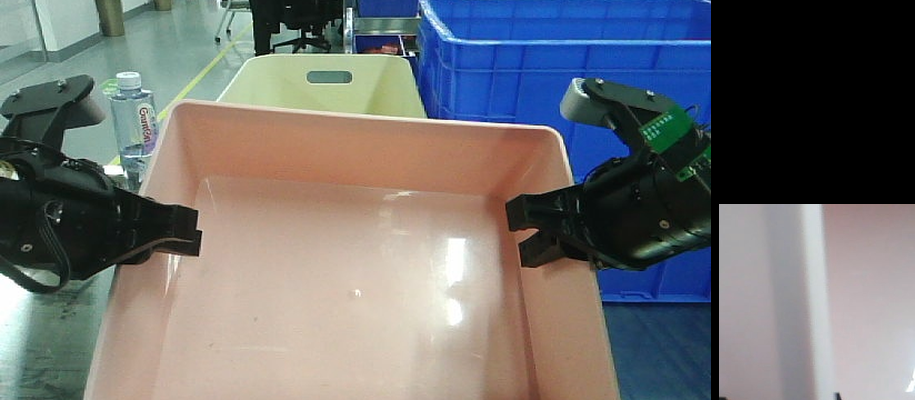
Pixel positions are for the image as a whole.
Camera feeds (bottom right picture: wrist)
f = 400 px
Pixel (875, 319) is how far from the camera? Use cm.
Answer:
21.2 cm.
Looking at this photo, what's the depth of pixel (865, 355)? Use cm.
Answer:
20.6 cm.
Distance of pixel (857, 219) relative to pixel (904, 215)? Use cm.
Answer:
3.0 cm.
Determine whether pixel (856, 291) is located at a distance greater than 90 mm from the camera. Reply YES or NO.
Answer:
YES.
